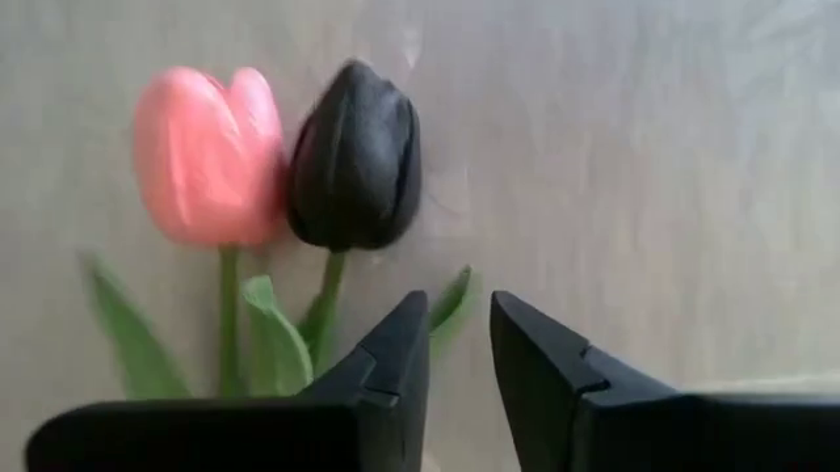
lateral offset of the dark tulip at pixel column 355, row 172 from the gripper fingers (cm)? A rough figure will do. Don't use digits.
Left three centimetres.

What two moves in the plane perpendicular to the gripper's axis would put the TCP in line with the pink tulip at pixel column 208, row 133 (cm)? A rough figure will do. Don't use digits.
Left six centimetres, up four centimetres.

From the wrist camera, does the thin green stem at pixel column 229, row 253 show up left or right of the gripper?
Left.

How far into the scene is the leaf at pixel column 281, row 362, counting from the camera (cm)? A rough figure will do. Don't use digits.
Eleven centimetres.

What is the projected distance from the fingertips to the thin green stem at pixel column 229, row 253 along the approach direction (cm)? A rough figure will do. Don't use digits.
One centimetre.

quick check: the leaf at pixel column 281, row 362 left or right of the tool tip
Left.

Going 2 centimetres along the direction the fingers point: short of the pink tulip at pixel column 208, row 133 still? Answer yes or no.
No.

